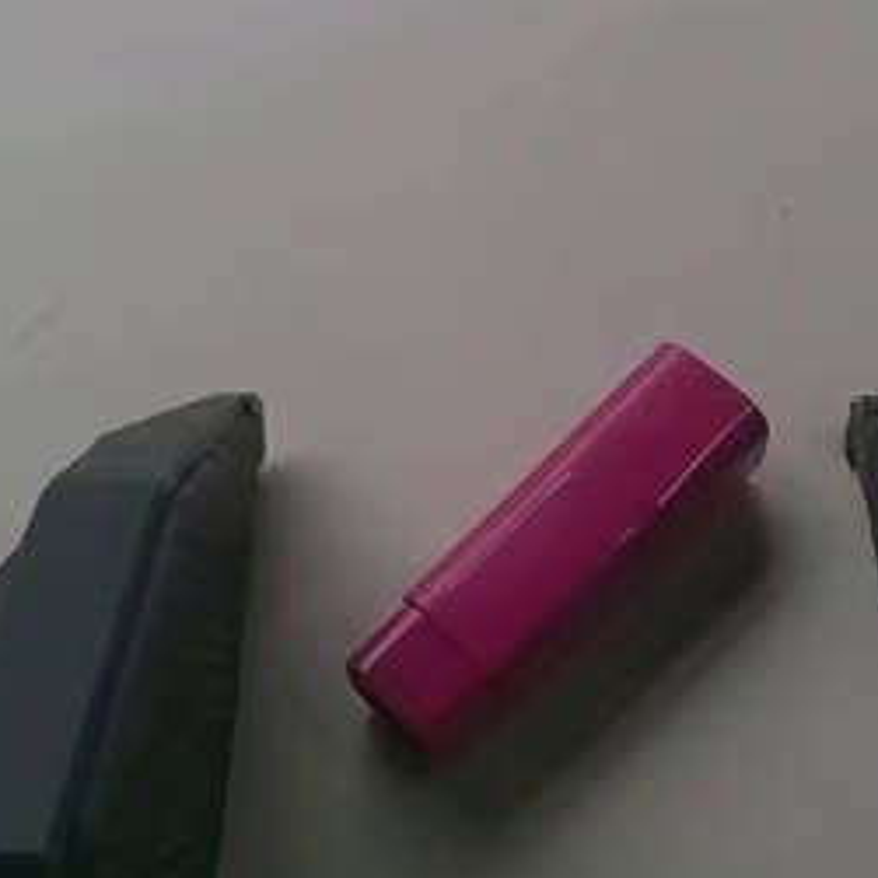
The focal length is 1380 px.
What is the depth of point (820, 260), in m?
0.110
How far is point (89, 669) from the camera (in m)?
0.066
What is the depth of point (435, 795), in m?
0.095
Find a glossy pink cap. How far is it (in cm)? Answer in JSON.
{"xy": [634, 473], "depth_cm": 9.3}
